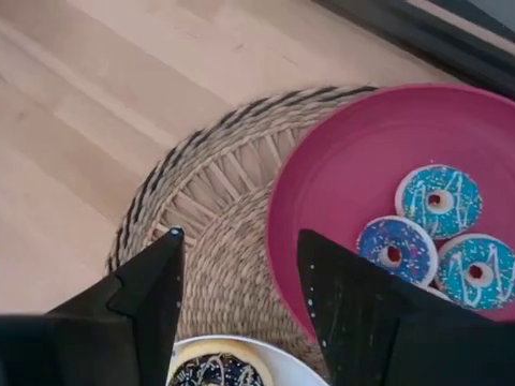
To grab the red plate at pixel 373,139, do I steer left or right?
right
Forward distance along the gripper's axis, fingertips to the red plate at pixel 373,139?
143 millimeters
